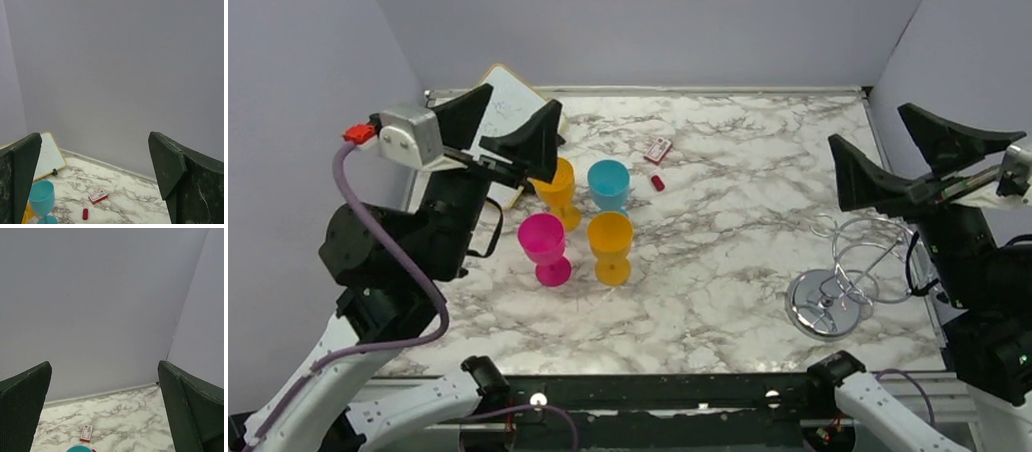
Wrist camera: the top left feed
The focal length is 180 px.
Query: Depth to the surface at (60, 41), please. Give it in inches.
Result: 32.3
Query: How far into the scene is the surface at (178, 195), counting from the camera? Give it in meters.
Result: 0.097
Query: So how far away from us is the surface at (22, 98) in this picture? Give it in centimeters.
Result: 104.9
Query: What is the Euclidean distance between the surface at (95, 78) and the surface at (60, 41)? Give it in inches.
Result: 9.2
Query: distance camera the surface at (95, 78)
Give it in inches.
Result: 32.1
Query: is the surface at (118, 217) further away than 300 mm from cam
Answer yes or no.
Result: yes
